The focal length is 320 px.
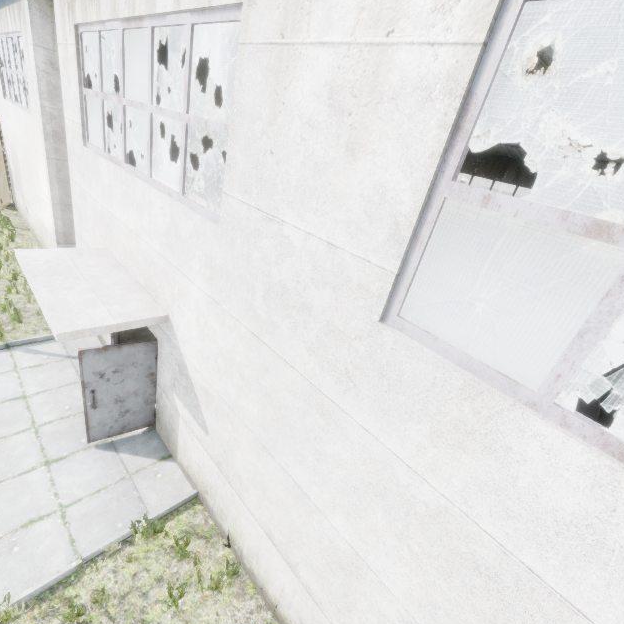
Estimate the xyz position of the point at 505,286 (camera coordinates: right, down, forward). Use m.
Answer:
(9.80, -1.29, 16.12)

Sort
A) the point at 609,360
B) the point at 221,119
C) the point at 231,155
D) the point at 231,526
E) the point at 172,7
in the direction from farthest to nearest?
the point at 609,360, the point at 221,119, the point at 231,526, the point at 172,7, the point at 231,155

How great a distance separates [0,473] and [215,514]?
146 inches

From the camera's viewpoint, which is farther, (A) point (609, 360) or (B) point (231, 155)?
(A) point (609, 360)

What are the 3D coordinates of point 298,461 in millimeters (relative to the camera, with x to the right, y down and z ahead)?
(-150, 1672, 3566)

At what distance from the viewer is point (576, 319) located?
14374 millimetres

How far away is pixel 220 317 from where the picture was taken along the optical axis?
4.22 metres

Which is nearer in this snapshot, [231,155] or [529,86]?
[231,155]

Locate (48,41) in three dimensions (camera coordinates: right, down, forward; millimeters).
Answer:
(-7035, -7224, 8683)

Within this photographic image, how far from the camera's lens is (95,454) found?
240 inches

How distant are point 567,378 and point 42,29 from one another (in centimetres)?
1333

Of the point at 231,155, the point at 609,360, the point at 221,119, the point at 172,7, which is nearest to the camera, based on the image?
the point at 231,155

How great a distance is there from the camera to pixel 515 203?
183 centimetres

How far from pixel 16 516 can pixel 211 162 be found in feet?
31.8

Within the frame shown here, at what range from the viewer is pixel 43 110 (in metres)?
9.21

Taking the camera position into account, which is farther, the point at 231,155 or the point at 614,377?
the point at 614,377

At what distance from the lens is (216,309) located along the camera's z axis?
426 centimetres

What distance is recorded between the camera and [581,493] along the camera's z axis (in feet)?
5.85

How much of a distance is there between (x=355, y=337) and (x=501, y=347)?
37.1 ft

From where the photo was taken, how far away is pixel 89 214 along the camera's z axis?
24.9ft

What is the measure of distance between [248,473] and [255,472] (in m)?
0.20

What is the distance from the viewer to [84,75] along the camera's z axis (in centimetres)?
648

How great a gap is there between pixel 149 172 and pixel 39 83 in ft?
24.4
